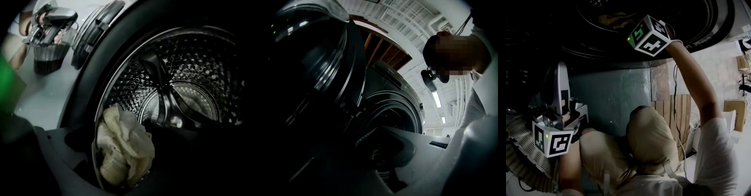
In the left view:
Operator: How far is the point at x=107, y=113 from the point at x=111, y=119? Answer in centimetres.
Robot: 2.3
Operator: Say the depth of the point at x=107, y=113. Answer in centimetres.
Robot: 17.9
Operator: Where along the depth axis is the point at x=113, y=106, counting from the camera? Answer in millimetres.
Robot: 206
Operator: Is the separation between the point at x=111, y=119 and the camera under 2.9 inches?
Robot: no
